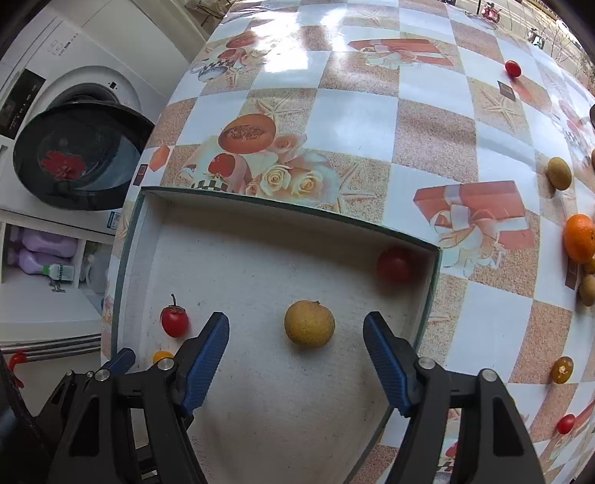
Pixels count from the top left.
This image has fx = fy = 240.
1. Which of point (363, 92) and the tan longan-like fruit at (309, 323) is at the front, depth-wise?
Of the two, point (363, 92) and the tan longan-like fruit at (309, 323), the one nearest the camera is the tan longan-like fruit at (309, 323).
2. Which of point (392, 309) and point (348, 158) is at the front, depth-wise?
Of the two, point (392, 309) and point (348, 158), the one nearest the camera is point (392, 309).
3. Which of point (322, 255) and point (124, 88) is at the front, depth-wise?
Of the two, point (322, 255) and point (124, 88), the one nearest the camera is point (322, 255).
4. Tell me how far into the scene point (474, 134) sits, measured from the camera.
Along the camera's viewing axis, point (474, 134) is 13 centimeters out.
